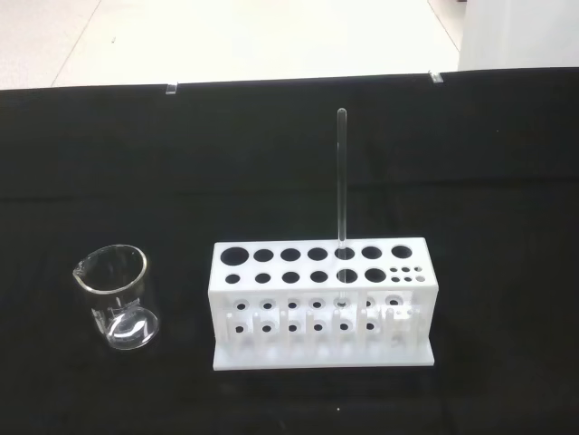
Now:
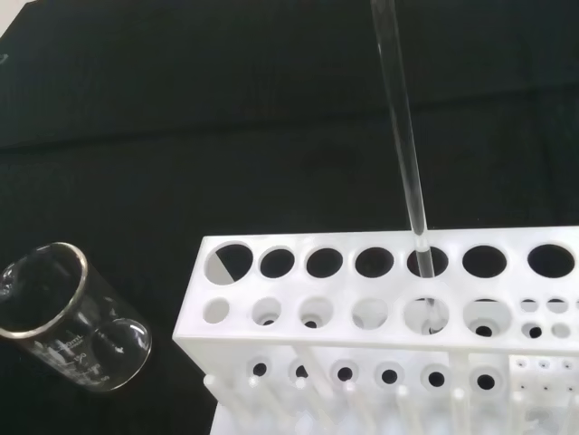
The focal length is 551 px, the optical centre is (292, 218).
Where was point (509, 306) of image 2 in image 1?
[384, 271]
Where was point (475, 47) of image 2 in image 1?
[349, 157]
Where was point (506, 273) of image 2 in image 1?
[382, 257]
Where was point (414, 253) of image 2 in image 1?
[337, 249]
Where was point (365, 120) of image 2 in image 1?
[286, 194]
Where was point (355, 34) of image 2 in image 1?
[273, 142]
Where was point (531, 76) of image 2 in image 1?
[382, 176]
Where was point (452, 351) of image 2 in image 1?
[360, 290]
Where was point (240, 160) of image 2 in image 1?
[204, 213]
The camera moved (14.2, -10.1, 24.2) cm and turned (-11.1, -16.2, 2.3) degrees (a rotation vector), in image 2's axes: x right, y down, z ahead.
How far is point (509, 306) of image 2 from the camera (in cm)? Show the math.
Same point in image 1: (384, 271)
Lens distortion: small
With the camera's turn undone = (384, 271) rotated by (11.1, 16.2, -2.3) degrees = (558, 156)
Parallax in y = 156 - 306 = -150 px
Pixels from centre = 156 - 218 = -62 px
Depth = (focal length · move down - pixels from centre · move ahead) / parallax = (551 · (-10.1) - (-62) · 24.2) / (-150) = (-5565.1 - (-1500.4)) / (-150) = -4064.7 / (-150) = 27.1 cm
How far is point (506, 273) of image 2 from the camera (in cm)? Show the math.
Same point in image 1: (382, 257)
Lens distortion: small
With the camera's turn undone = (382, 257) rotated by (11.1, 16.2, -2.3) degrees = (556, 140)
Parallax in y = 140 - 273 = -133 px
Pixels from centre = 140 - 218 = -78 px
Depth = (focal length · move down - pixels from centre · move ahead) / parallax = (551 · (-10.1) - (-78) · 24.2) / (-133) = (-5565.1 - (-1887.6)) / (-133) = -3677.5 / (-133) = 27.7 cm
